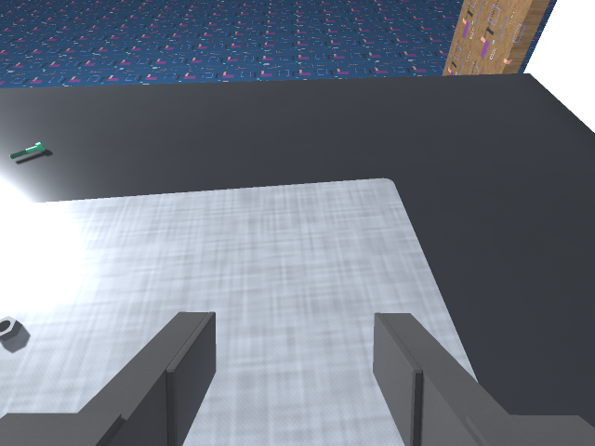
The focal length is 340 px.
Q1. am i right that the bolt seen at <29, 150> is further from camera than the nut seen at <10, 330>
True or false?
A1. true

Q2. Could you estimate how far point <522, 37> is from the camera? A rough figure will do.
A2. approximately 96 centimeters

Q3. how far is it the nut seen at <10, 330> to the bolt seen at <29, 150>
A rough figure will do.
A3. approximately 22 centimeters

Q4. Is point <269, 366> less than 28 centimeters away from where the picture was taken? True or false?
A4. true

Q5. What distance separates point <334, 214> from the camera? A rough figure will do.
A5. approximately 29 centimeters

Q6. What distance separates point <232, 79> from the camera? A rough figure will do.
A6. approximately 197 centimeters

